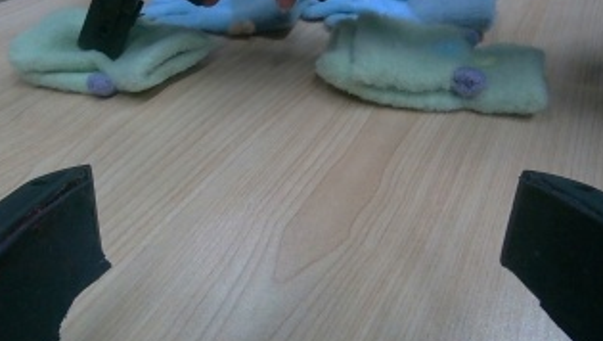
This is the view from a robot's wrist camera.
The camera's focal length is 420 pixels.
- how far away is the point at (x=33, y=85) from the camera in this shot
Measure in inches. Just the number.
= 9.5
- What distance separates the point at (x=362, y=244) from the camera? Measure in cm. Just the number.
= 15.9
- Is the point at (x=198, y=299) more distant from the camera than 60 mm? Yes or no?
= Yes
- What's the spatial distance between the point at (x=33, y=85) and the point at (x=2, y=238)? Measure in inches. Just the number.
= 9.0
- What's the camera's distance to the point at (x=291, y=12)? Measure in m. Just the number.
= 0.289
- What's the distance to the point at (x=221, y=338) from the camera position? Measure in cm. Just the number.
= 12.9
